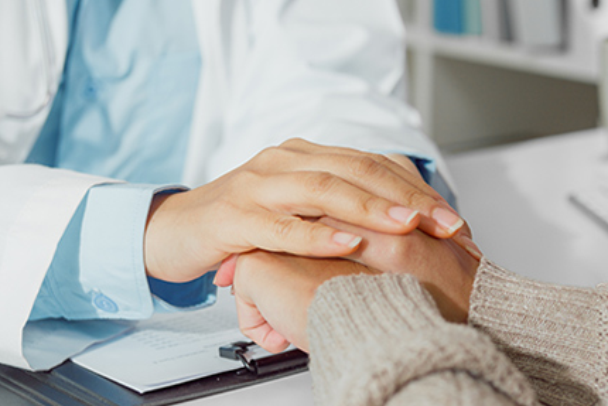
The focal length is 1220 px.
- Looking at this photo, what's the depth of the black clipboard clip?
- approx. 65.9 cm
